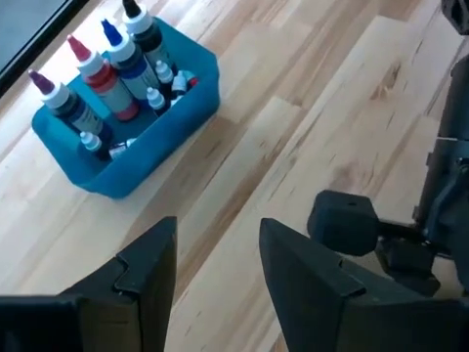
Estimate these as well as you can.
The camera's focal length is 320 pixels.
The straight-line distance between the gripper tips and the white cap at [154, 97] is 26.7 cm.
Lining my fingers up with the small red bottle takes a sideways move of 10.9 cm to the left.
To be level with the small red bottle, the gripper must still advance 23.7 cm.
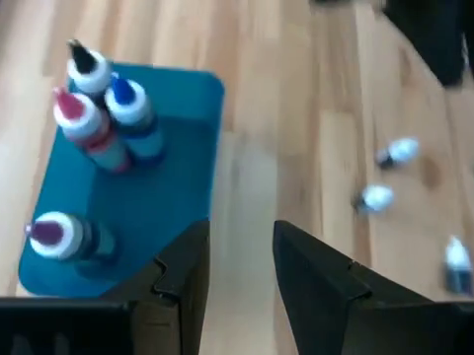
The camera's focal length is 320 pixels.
The straight-line distance between the gripper tips and the teal box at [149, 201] is 20.2 cm.
Lining my fingers up with the red cap at [70, 105] takes a sideways move of 10.5 cm to the left.
To be level with the red cap at [70, 105], the gripper must still advance 11.0 cm.
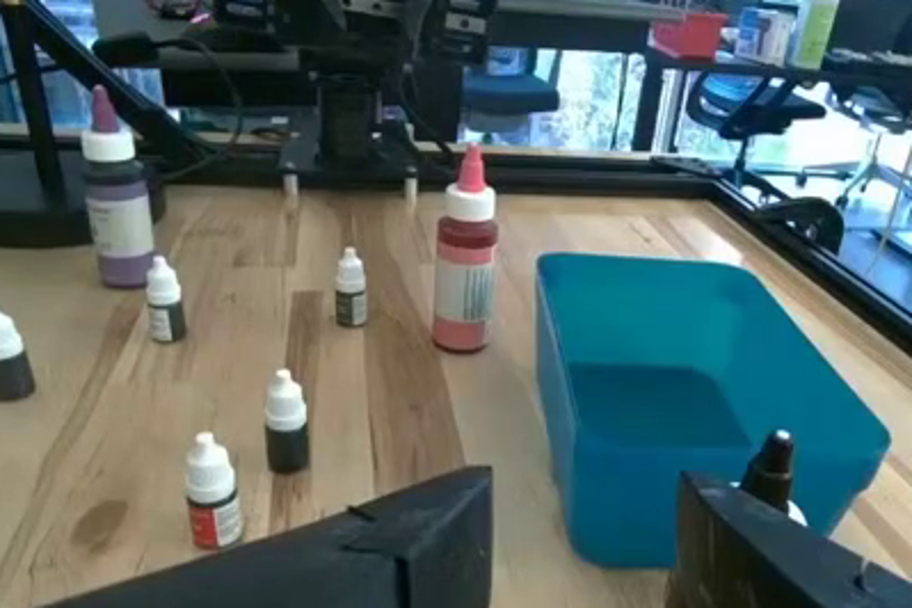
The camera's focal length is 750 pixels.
The straight-line distance between the gripper tips and the red-tipped bottle at [467, 225] is 31.7 cm.
Lining my fingers up with the taller purple bottle at [115, 184] takes a sideways move of 25.6 cm to the left.
To be level with the taller purple bottle at [115, 184], the gripper must still advance 35.8 cm.
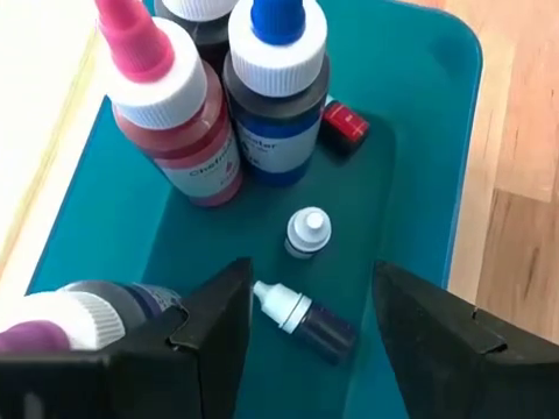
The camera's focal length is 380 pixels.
The straight-line distance between the gripper tips and the teal box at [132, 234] is 10.7 cm.
Lining my fingers up with the white cap at [276, 69] takes a sideways move of 1.3 cm to the left.
To be level with the white cap at [276, 69], the gripper must still advance 1.1 cm.
